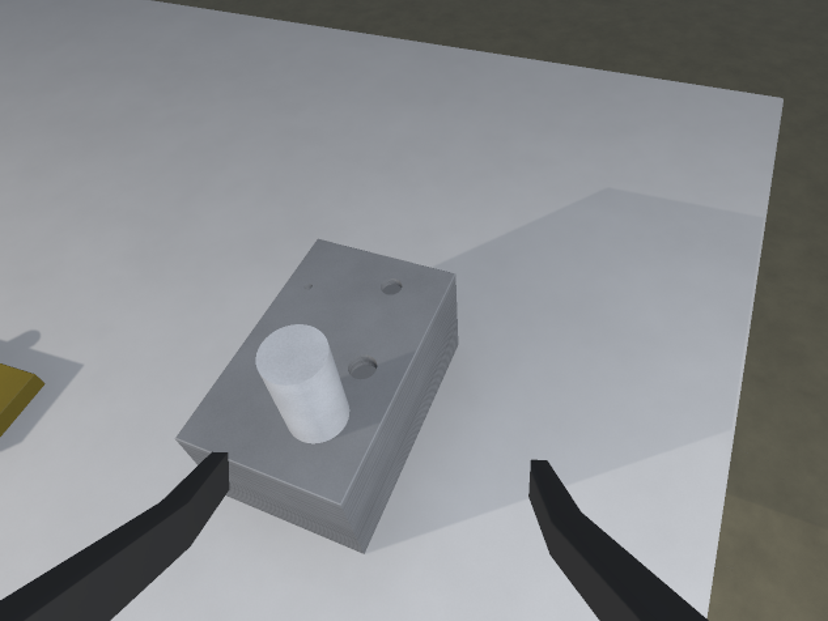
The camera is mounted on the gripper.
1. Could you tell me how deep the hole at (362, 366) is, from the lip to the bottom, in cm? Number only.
1
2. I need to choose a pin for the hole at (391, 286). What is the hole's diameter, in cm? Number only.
1
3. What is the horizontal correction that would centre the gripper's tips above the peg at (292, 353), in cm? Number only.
7
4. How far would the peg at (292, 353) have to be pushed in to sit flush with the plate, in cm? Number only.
5
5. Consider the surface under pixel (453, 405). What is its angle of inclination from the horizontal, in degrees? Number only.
0
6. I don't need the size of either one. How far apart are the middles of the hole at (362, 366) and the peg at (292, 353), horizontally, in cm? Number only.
3
